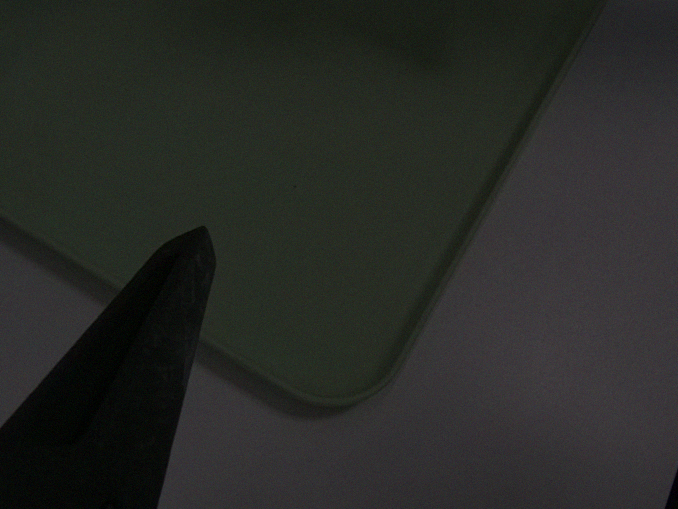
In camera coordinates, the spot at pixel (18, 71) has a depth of 317 millimetres.
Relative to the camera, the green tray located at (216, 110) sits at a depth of 322 millimetres.
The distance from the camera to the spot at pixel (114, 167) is 303 millimetres.
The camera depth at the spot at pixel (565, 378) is 291 millimetres.
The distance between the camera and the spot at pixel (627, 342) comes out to 303 millimetres.
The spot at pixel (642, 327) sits 307 millimetres from the camera.
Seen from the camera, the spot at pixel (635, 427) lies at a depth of 286 millimetres.
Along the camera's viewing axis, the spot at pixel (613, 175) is 341 millimetres out.
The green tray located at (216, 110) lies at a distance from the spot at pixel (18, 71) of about 94 millimetres.
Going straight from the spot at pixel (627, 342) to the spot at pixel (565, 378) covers 41 millimetres.
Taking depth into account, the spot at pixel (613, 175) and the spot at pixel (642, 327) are 88 millimetres apart.
